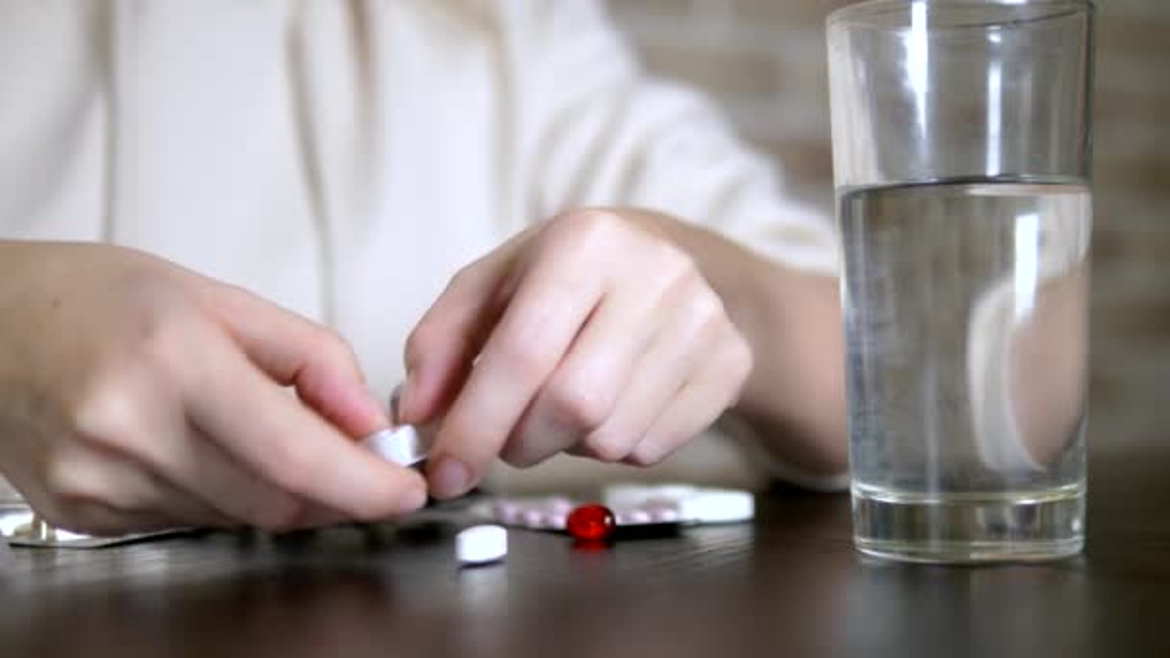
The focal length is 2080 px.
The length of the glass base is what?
Approx. 5.9 centimetres

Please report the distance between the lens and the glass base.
Approx. 52.7 centimetres

